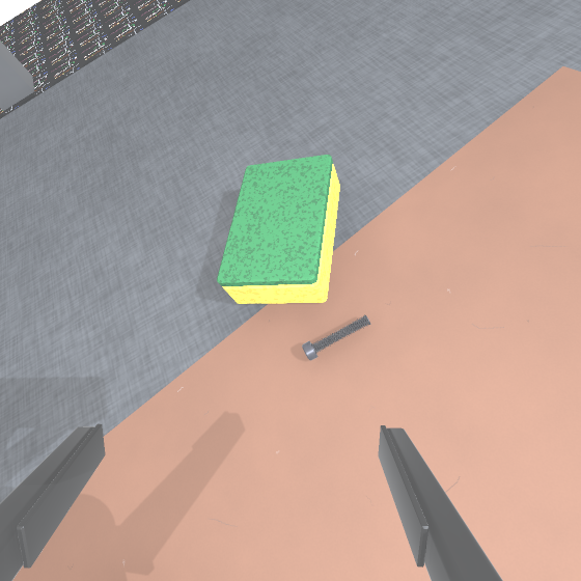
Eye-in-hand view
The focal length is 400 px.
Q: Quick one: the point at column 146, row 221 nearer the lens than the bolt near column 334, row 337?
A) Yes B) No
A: B) No
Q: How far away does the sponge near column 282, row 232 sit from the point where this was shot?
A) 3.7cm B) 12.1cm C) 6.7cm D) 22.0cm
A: D) 22.0cm
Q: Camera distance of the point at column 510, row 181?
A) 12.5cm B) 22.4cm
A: B) 22.4cm
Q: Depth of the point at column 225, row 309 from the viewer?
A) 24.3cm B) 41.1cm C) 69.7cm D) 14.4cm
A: A) 24.3cm
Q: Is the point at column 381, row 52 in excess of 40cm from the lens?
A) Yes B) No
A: B) No
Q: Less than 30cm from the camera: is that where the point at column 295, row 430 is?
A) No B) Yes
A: B) Yes
